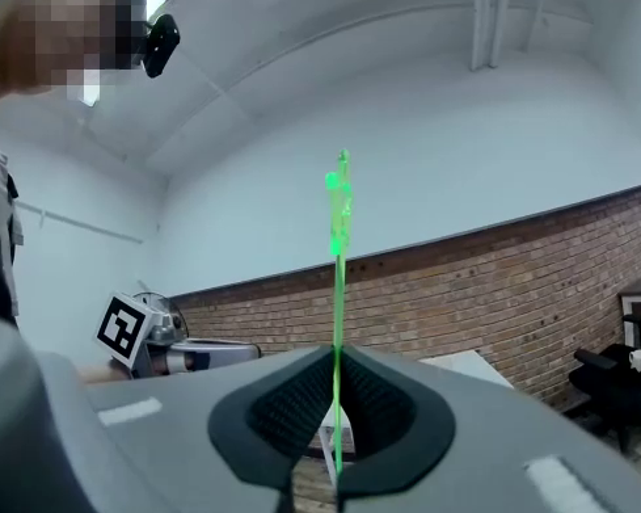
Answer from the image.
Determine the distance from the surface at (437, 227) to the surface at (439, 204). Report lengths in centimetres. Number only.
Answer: 14.7
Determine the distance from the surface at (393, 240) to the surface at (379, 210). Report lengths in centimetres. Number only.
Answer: 21.1
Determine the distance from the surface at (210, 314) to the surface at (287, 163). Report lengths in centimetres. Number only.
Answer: 158.1
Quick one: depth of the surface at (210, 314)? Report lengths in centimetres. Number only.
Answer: 180.7
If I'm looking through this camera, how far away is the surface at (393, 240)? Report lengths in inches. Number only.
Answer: 42.4
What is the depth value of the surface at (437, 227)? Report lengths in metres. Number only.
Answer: 0.983
